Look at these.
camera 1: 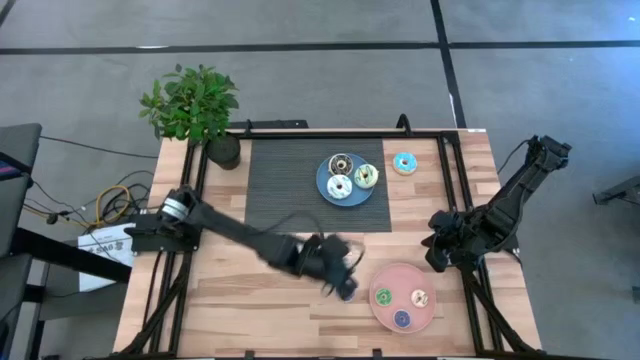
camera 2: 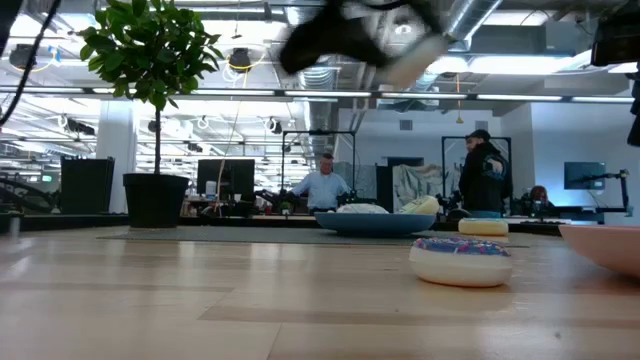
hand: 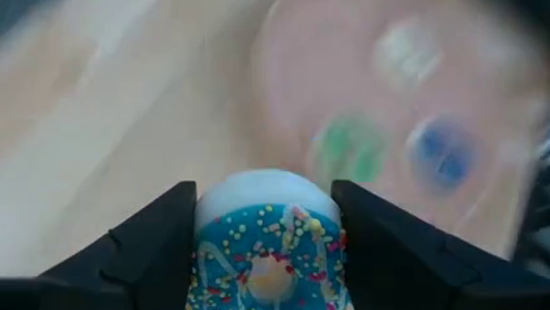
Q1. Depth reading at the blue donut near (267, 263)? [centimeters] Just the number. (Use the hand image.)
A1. 8.8

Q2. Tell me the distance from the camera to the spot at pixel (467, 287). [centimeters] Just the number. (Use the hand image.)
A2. 6.1

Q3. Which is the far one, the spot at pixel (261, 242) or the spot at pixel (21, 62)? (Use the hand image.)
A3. spot at pixel (21, 62)

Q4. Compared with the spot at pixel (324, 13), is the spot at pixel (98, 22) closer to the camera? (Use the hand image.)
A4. yes

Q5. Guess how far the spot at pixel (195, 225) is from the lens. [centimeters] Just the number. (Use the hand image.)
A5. 9.1

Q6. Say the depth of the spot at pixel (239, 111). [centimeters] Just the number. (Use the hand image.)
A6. 25.4

